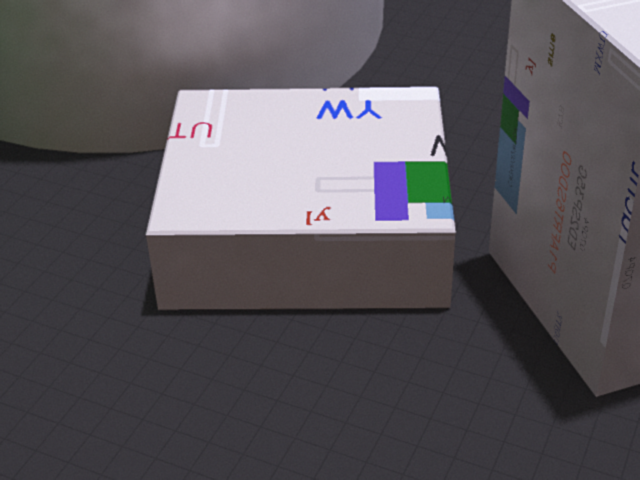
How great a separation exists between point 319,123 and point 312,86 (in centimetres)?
6.1

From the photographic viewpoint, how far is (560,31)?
0.259 meters

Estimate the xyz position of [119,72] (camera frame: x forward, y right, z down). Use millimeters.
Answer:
(359, -66, -55)

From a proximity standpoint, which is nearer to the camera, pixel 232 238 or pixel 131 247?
pixel 232 238

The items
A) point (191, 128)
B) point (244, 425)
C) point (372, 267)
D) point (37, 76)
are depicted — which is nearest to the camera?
point (244, 425)

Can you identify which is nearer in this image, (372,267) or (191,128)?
(372,267)

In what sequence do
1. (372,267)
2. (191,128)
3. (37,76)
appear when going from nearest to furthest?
(372,267) < (191,128) < (37,76)

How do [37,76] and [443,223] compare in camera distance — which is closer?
[443,223]

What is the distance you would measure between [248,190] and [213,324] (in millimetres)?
39

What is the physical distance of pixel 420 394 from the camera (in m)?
0.289

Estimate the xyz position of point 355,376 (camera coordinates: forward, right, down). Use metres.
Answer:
(0.295, 0.010, 0.037)

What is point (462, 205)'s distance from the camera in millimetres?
352

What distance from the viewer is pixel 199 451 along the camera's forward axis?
27.6cm

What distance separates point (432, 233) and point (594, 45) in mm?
73

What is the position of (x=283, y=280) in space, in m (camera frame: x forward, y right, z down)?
(0.308, -0.010, 0.011)

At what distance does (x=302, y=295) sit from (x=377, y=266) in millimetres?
24

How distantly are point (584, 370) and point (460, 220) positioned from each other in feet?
0.244

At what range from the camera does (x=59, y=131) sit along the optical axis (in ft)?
1.235

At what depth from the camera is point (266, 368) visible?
298 millimetres

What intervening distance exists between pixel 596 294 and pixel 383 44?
190 mm

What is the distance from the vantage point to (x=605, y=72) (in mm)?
244

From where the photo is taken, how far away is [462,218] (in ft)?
1.137

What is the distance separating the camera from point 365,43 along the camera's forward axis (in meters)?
0.418
